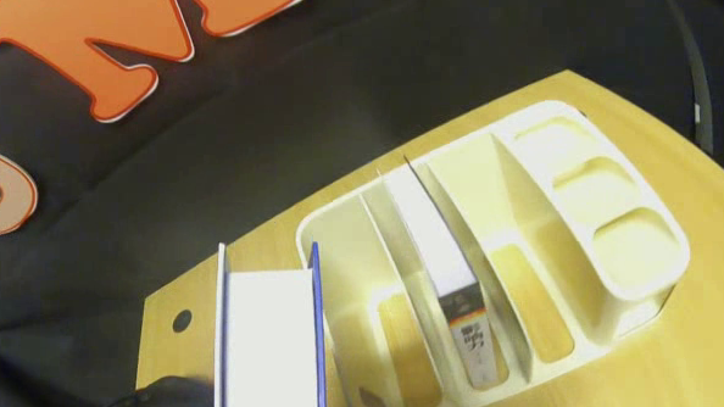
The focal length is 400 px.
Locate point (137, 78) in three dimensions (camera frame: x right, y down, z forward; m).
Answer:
(-0.287, -0.219, 0.458)

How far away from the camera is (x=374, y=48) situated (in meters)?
0.55

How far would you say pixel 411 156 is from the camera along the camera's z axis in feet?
2.36

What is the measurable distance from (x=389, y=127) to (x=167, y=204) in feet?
1.42

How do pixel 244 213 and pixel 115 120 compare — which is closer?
pixel 115 120

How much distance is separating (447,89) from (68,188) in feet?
2.25

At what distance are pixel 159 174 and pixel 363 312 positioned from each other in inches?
16.68

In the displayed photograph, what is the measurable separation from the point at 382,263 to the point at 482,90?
434 millimetres

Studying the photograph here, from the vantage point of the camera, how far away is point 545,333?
39.0 centimetres

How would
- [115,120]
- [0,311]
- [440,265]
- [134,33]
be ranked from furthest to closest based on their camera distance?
[0,311] → [115,120] → [134,33] → [440,265]

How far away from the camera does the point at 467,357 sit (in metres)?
0.31

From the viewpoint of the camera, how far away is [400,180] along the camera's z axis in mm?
333

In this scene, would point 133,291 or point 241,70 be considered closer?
point 241,70

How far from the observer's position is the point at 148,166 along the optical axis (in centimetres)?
58.1

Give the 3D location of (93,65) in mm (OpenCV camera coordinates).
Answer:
(-332, -244, 413)

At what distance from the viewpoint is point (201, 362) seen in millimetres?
591

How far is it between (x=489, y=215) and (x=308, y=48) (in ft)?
1.15

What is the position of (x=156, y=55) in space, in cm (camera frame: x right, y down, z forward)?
(-24.9, -24.6, 44.5)

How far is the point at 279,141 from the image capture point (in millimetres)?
644

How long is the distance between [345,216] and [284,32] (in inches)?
11.85

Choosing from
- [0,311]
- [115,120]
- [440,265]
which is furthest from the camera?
[0,311]

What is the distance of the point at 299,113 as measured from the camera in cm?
61.3
